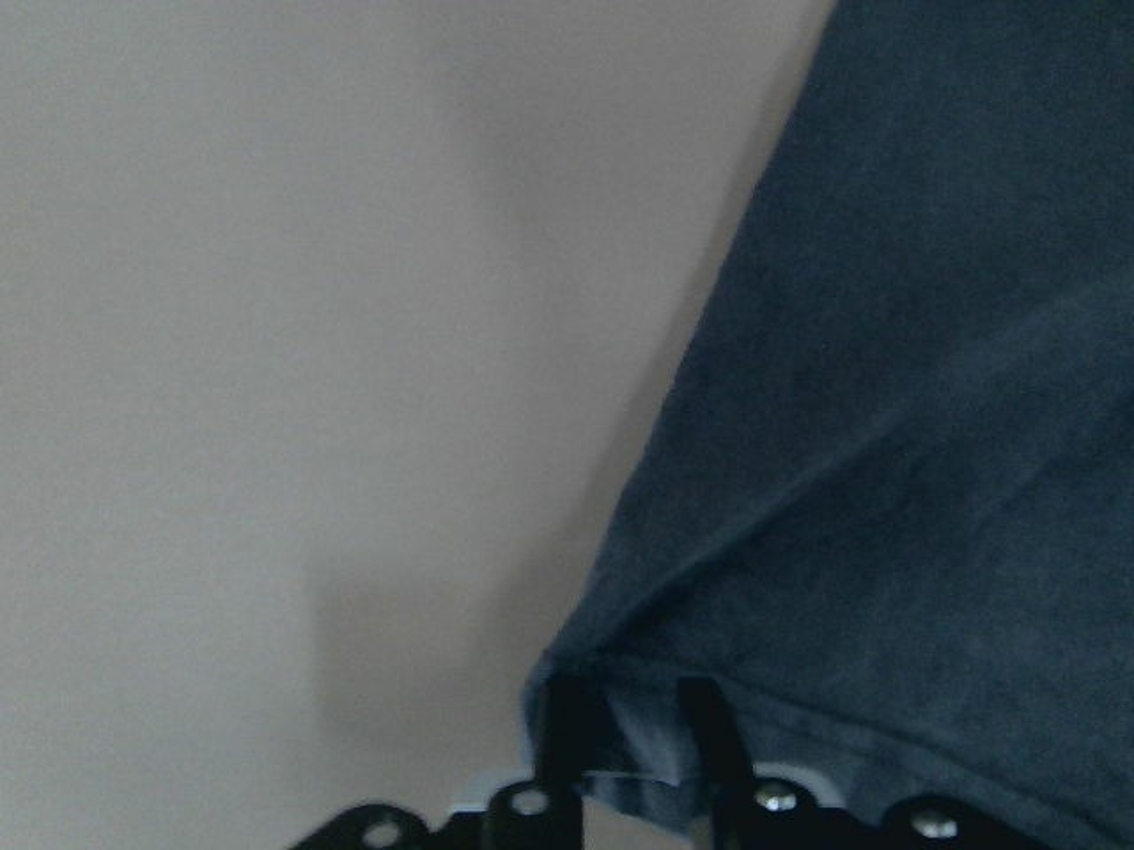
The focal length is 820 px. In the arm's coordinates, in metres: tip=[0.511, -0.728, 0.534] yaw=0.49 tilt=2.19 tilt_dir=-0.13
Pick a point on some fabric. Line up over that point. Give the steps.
Fabric: at (872, 530)
Spot straight below the gripper: (635, 722)
Offset right in the picture ≈ 0.031 m
Offset up in the picture ≈ -0.037 m, ignoring height (the point only appears above the landing spot because of the viewpoint)
Picture right, in the arm's axes = (cos(yaw), sin(yaw)) = (cos(0.49), sin(0.49)) = (0.882, 0.471)
Picture up, in the arm's axes = (-sin(yaw), cos(yaw)) = (-0.471, 0.882)
Move = offset right · picture right + offset up · picture up = 0.031 · (0.882, 0.471) + (-0.037) · (-0.471, 0.882) = (0.045, -0.018) m
Target = tip + move = (0.511, -0.728) + (0.045, -0.018) = (0.556, -0.746) m
Distance to move = √(0.045² + (-0.018)²) = 0.048 m
Lined up before the move (within 0.02 m)? 0.048 ≥ 0.02, so no
